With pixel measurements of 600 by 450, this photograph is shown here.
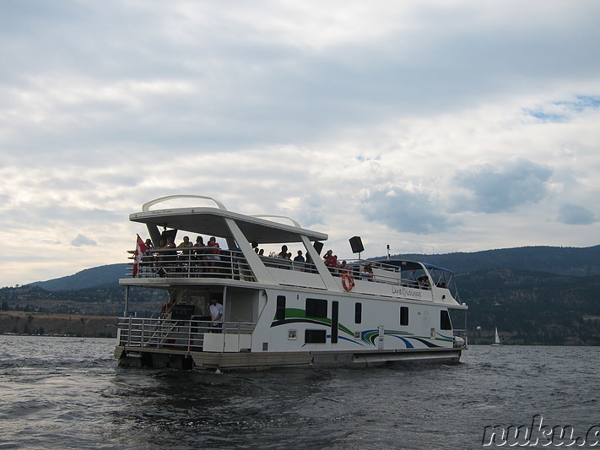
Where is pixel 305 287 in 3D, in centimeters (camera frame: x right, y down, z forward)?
(17, 213, 2128)

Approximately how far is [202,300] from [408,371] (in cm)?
904

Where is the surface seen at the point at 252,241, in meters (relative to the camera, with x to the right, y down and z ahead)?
(-1.88, 0.64, 24.91)

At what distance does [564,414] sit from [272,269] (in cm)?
936

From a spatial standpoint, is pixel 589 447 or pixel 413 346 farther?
pixel 413 346

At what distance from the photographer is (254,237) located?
24086 millimetres

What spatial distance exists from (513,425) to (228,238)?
524 inches

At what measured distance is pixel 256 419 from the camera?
12.4m

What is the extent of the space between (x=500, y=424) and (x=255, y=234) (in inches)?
474

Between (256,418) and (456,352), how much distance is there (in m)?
19.7

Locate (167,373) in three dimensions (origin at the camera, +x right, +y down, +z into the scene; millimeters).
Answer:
(-3830, 4296, 18075)

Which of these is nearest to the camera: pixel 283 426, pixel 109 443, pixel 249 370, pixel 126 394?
pixel 109 443

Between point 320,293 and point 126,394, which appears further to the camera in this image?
point 320,293

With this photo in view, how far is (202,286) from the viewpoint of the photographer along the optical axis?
19.3 meters

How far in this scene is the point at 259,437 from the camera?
1086 cm

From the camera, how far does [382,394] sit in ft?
55.9

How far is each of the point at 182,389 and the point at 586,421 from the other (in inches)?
374

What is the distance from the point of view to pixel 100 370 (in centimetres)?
2036

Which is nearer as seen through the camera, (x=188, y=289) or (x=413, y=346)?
(x=188, y=289)

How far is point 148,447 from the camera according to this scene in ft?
32.5

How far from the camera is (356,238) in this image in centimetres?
2712

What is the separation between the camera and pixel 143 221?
2048 centimetres

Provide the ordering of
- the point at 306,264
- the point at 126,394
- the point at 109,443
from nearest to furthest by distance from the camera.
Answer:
the point at 109,443 < the point at 126,394 < the point at 306,264
